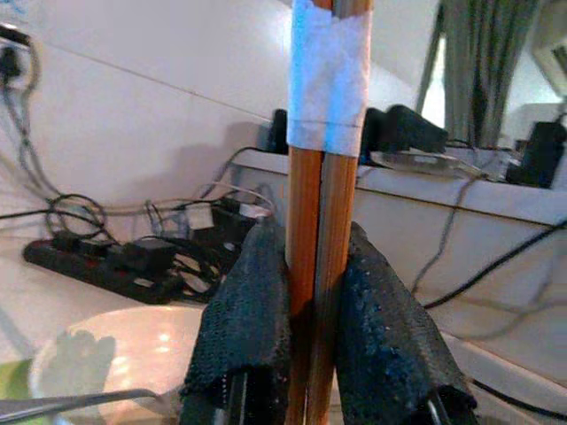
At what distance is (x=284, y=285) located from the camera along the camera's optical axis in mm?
70

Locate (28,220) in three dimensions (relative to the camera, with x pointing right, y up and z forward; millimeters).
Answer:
(-443, -19, 622)

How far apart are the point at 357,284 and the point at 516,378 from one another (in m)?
0.446

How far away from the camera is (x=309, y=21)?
69mm

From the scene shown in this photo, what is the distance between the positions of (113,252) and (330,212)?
52.3cm

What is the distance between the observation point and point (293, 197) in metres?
0.074

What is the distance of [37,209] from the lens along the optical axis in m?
0.627

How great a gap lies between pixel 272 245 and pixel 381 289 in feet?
0.084

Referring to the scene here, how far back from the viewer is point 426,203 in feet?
1.616

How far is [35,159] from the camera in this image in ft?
1.989

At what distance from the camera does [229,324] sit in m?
0.061

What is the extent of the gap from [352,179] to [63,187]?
70.3cm

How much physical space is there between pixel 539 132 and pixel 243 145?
24.04 inches

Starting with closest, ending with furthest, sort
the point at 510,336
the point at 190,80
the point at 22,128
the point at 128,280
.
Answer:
the point at 510,336
the point at 128,280
the point at 22,128
the point at 190,80

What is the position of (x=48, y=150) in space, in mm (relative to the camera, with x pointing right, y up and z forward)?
(-404, 104, 615)

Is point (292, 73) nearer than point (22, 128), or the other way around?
point (292, 73)

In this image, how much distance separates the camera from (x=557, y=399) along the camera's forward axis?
37.2cm

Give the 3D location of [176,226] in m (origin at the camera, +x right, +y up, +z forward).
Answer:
(-0.235, -0.036, 0.798)

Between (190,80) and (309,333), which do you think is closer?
(309,333)

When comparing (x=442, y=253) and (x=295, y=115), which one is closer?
(x=295, y=115)

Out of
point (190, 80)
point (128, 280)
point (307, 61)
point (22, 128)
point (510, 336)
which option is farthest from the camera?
point (190, 80)

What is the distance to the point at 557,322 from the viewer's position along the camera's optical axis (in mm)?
376

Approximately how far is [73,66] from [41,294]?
1.298 feet
